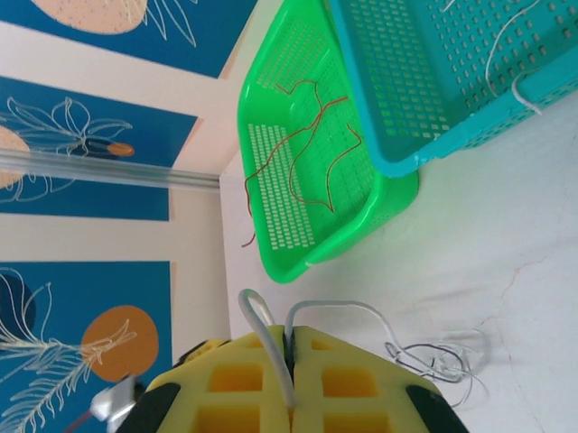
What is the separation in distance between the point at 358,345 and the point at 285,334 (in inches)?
16.76

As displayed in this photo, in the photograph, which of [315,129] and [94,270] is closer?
[315,129]

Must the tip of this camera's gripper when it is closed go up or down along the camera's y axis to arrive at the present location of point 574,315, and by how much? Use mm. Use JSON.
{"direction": "down", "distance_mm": 42}

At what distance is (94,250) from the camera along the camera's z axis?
0.83 meters

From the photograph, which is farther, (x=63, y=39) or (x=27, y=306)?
(x=27, y=306)

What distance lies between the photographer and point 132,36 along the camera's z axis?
0.55m

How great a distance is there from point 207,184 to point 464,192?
2.555ft

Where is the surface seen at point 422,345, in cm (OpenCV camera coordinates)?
(14.7, 14.1, 38.5)

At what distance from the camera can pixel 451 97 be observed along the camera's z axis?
36.2 cm

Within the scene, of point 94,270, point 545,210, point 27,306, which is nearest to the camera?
point 545,210

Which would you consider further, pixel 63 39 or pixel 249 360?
pixel 63 39

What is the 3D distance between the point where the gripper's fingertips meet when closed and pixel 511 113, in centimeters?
21.0

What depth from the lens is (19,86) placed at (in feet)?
2.03

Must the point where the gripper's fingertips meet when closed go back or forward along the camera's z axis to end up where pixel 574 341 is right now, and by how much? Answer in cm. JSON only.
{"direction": "forward", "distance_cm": 17.3}

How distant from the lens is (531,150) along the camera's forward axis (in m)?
0.30

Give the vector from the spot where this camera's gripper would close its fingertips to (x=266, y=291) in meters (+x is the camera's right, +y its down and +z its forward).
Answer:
(-0.042, 0.117, 0.615)

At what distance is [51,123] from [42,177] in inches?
6.79

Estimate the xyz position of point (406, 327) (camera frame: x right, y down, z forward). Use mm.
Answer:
(137, 127, 405)

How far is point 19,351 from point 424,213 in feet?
2.60

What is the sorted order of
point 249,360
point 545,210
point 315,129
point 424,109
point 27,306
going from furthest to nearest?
point 27,306
point 315,129
point 424,109
point 545,210
point 249,360

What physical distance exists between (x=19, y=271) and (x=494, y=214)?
871 mm

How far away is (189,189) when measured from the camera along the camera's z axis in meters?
1.00

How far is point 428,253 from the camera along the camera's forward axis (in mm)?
385

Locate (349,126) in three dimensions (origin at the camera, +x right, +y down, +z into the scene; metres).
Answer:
(0.087, -0.127, 0.501)

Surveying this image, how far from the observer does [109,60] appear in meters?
0.59

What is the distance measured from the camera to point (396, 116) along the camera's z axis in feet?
1.11

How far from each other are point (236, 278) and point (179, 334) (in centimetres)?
19.3
